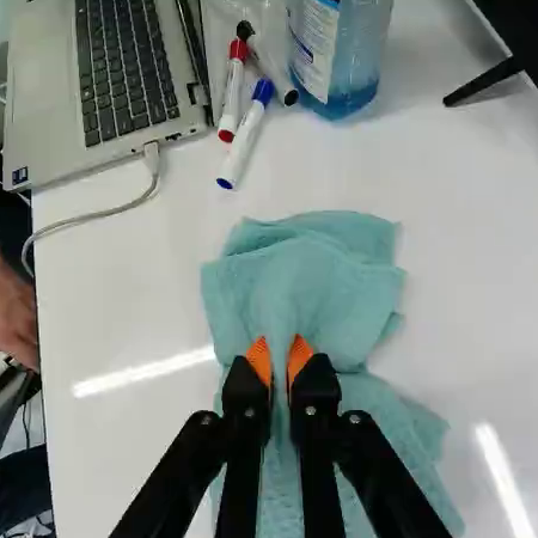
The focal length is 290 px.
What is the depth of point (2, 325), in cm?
35.2
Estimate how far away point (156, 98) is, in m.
0.290
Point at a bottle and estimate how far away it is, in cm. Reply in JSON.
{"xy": [338, 34], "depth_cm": 20.0}
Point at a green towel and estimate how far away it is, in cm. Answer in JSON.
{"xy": [315, 274], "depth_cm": 19.0}
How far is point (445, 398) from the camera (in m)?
0.205
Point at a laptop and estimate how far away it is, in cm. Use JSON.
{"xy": [107, 73], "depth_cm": 30.9}
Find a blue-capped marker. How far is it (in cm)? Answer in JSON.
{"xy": [234, 163], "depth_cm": 26.3}
